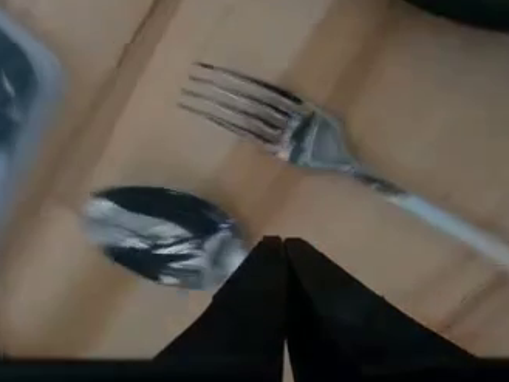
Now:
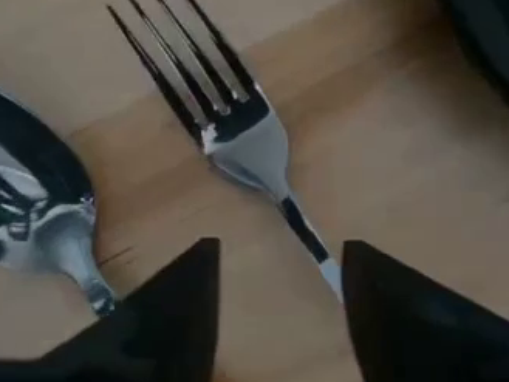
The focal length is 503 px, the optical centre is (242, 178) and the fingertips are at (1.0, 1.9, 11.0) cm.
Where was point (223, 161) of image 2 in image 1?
[303, 161]
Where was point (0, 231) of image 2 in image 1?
[191, 266]
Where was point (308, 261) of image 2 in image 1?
[394, 204]
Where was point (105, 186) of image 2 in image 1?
[238, 210]
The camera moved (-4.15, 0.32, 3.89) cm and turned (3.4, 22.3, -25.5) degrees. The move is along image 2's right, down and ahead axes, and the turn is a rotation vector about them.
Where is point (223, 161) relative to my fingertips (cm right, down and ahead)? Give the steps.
Same point in image 1: (303, 161)
Lens distortion: small
With the camera's turn undone = (303, 161) rotated by (-3.4, -22.3, 25.5) degrees = (105, 175)
Shift in x = 105 − 223 = -118 px
Pixels from centre = 105 − 242 = -137 px
Depth = (focal length × move right − pixels from centre × move ahead) / shift = (503 × (-4.15) − (-137) × 3.89) / (-118) = (-2087.45 − (-532.93)) / (-118) = -1554.52 / (-118) = 13.2 cm
Right of the camera = (x − centre x) × depth / focal length = (223 − 242) × 13.2 / 503 = -0.5 cm
Down from the camera = (y − centre y) × depth / focal length = (161 − 178) × 13.2 / 503 = -0.4 cm
From the fingertips = (right, down, depth) − fingertips = (-0.5, -0.4, 13.2) − (1.0, 1.9, 11.0) = (-1.5, -2.3, 2.2) cm
Between the fingers? no
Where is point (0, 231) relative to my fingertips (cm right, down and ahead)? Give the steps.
Same point in image 1: (191, 266)
Lens distortion: small
With the camera's turn undone = (191, 266) rotated by (-3.4, -22.3, 25.5) degrees = (-69, 228)
Shift in x = -69 − 0 = -69 px
Pixels from centre = -69 − 242 = -311 px
Depth = (focal length × move right − pixels from centre × move ahead) / shift = (503 × (-4.15) − (-311) × 3.89) / (-69) = (-2087.45 − (-1209.79)) / (-69) = -877.66 / (-69) = 12.7 cm
Right of the camera = (x − centre x) × depth / focal length = (0 − 242) × 12.7 / 503 = -6.1 cm
Down from the camera = (y − centre y) × depth / focal length = (231 − 178) × 12.7 / 503 = 1.3 cm
From the fingertips = (right, down, depth) − fingertips = (-6.1, 1.3, 12.7) − (1.0, 1.9, 11.0) = (-7.1, -0.6, 1.7) cm
Between the fingers? no
